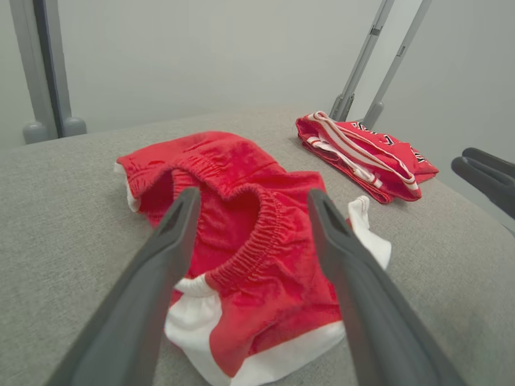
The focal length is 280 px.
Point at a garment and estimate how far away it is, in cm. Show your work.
Location: (371, 156)
Endpoints: (313, 113), (421, 192)
Apparent size = √((421 - 313)² + (192 - 113)²) = 134 px
Physical size ≈ 17.1 cm
Distance from the camera = focal length × physical size / apparent size = 280 × 17.1 / 134 = 35.7 cm
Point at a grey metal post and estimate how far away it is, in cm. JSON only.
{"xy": [340, 109], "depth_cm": 123.0}
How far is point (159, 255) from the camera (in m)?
0.07
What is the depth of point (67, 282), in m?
0.18
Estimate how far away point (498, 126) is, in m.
0.89
